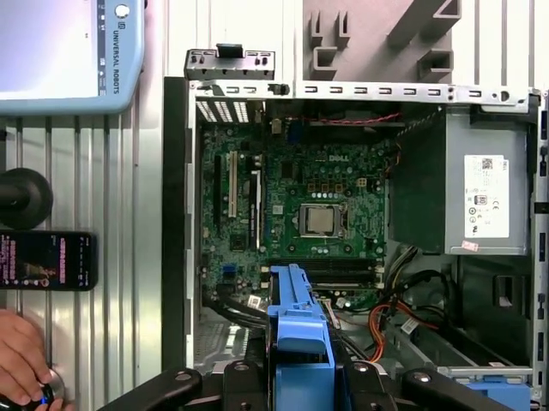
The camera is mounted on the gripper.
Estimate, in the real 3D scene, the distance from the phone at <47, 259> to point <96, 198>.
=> 10.2 centimetres.
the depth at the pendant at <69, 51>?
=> 42.6 centimetres.
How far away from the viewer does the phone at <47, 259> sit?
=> 44.7 centimetres.
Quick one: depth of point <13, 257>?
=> 44.7 centimetres.
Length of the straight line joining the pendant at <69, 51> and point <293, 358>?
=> 47.8 centimetres.
